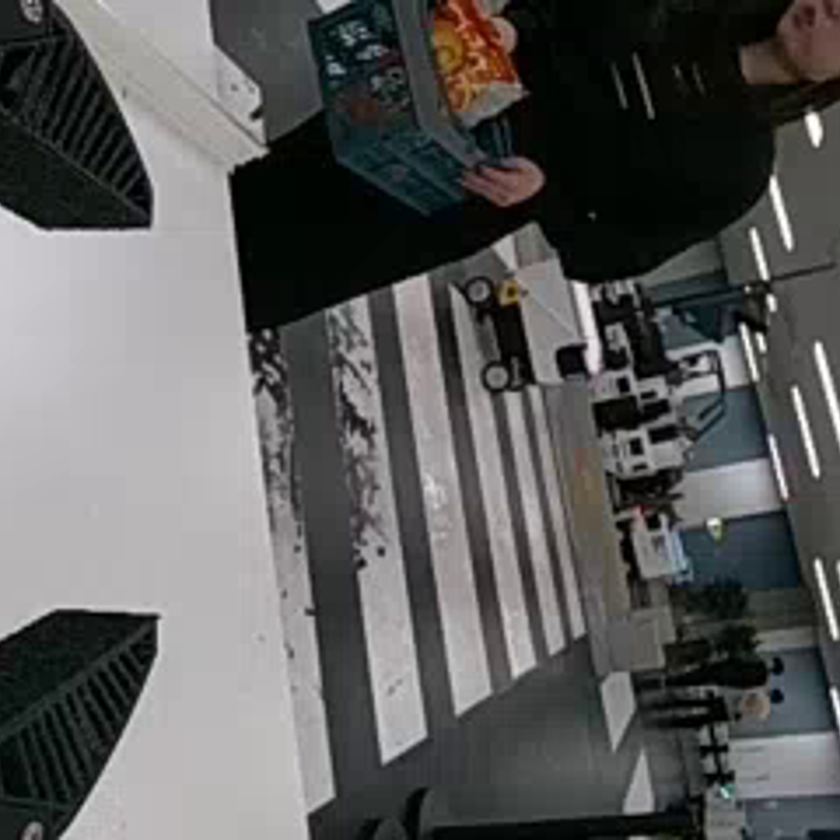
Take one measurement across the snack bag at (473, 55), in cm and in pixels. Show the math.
True size ≈ 8.6 cm
Endpoints: (442, 72), (498, 43)
Apparent size = √((498 − 442)² + (72 − 43)²) = 63 px
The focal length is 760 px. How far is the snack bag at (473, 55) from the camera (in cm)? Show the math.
Distance = focal length × true size / apparent size = 760 × 8.6 / 63 = 103.7 cm
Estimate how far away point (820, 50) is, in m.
1.156
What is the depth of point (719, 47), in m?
1.194
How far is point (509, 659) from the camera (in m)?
3.966
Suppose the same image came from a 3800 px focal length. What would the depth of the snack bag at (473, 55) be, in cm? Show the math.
Distance = focal length × true size / apparent size = 3800 × 8.6 / 63 = 518.7 cm
